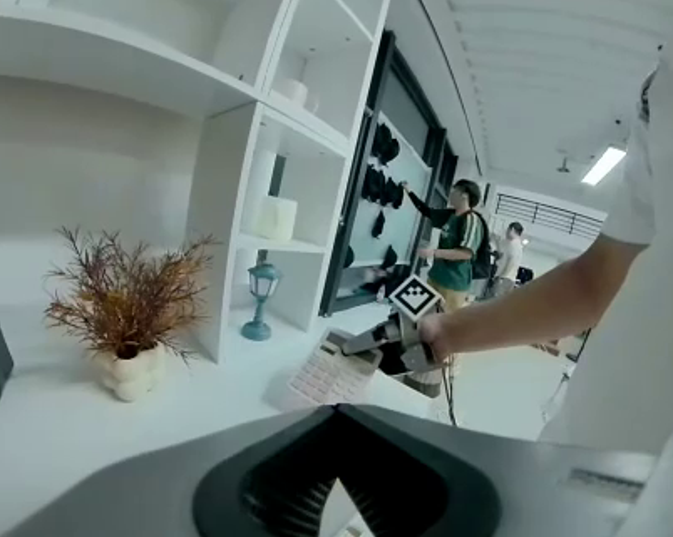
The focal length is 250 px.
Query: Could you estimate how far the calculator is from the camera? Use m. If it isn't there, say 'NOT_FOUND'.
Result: approximately 0.40 m
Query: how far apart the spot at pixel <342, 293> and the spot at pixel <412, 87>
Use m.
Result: approximately 2.12 m
